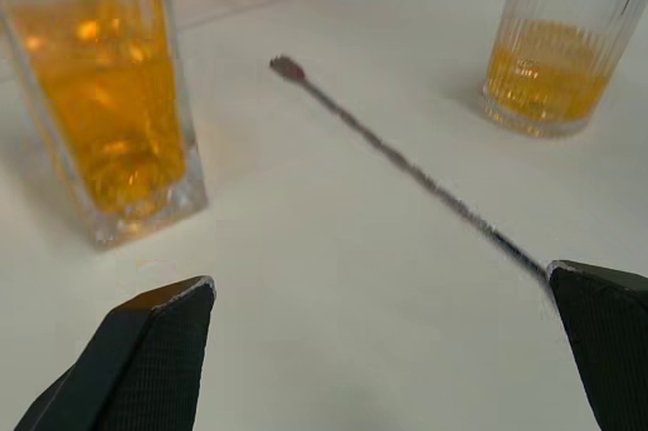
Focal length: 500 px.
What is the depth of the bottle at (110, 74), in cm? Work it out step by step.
True size ≈ 5.4 cm
Opposite edges: (26, 97), (176, 57)
Size in pixels = √((176 − 26)² + (97 − 57)²) = 155 px
Distance from the camera = focal length × true size ÷ size in pixels = 500 × 5.4 ÷ 155 = 17.4 cm
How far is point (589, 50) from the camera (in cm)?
25.2
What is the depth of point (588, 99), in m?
0.28
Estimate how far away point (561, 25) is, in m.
0.25
